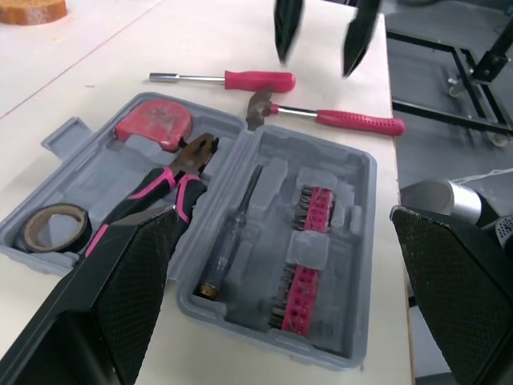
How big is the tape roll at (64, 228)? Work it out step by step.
Physical span ~ 4.6 cm
Endpoints: (22, 228), (91, 228)
Span in the image = 91 - 22 = 69 px
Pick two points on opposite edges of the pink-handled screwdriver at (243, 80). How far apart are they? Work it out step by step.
Physical span ~ 17.5 cm
Endpoints: (149, 77), (295, 83)
Span in the image = sqrt((295 - 149)**2 + (83 - 77)**2) = 146 px
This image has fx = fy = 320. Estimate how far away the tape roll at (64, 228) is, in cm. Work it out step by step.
Distance = focal length * physical span / span in the image = 320 * 4.6 / 69 = 21.3 cm
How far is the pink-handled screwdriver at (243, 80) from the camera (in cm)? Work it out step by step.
Distance = focal length * physical span / span in the image = 320 * 17.5 / 146 = 38.4 cm
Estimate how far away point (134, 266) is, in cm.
6.8
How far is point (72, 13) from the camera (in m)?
0.488
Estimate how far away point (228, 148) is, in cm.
28.8
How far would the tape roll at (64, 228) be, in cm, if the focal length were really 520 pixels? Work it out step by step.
Distance = focal length * physical span / span in the image = 520 * 4.6 / 69 = 34.7 cm
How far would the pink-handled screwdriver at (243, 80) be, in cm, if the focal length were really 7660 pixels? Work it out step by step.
Distance = focal length * physical span / span in the image = 7660 * 17.5 / 146 = 918.2 cm
